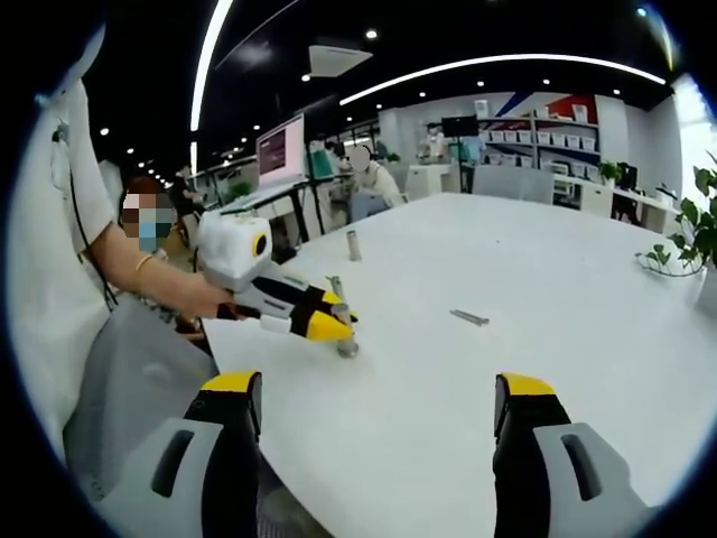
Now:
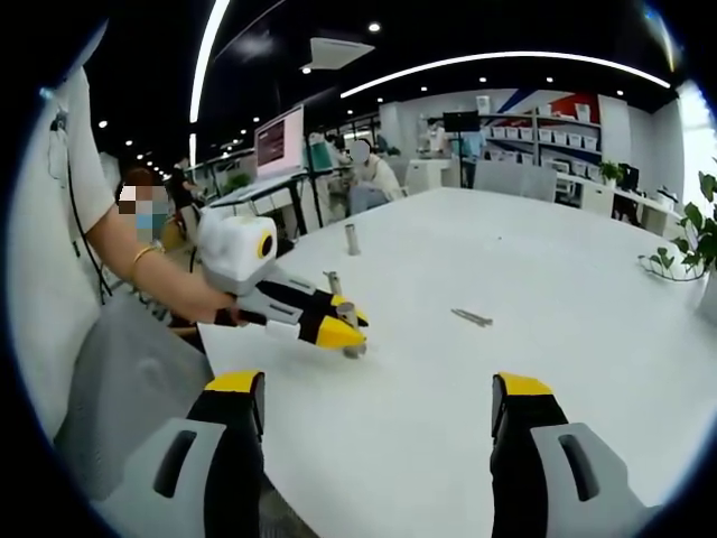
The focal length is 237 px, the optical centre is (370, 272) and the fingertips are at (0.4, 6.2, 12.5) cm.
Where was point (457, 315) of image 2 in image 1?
[454, 316]
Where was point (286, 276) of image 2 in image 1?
[280, 273]
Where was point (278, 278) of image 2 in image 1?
[273, 275]
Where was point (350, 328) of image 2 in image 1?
[341, 325]
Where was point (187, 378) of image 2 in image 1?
[195, 379]
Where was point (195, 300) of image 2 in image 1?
[195, 296]
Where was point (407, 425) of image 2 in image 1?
[404, 419]
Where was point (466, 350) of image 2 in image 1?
[463, 348]
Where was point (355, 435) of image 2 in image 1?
[354, 429]
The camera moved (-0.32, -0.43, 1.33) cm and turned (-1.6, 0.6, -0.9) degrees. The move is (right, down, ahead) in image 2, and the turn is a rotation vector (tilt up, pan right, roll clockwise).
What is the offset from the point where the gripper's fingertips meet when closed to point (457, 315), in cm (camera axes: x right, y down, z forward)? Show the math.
Same point in image 1: (454, 316)
Lens distortion: small
With the camera's turn undone = (454, 316) rotated by (1.6, -0.6, 0.9) degrees = (450, 310)
Disparity in x = 450 - 457 = -7 px, too small to triangulate
Estimated depth ~ 29.2 cm
Right of the camera ~ 11.3 cm
Down from the camera ~ 5.7 cm
Offset = (right, down, depth) - fingertips = (11.3, 5.7, 29.2) - (0.4, 6.2, 12.5) = (10.9, -0.5, 16.7) cm
Between the fingers? no
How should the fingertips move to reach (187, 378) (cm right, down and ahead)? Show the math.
Same point in image 1: (195, 379)
Lens distortion: too large to triangulate
Estimated depth ~ 20.7 cm
Right of the camera ~ -22.8 cm
Down from the camera ~ 13.2 cm
Offset = (right, down, depth) - fingertips = (-22.8, 13.2, 20.7) - (0.4, 6.2, 12.5) = (-23.2, 7.0, 8.2) cm
Between the fingers? no
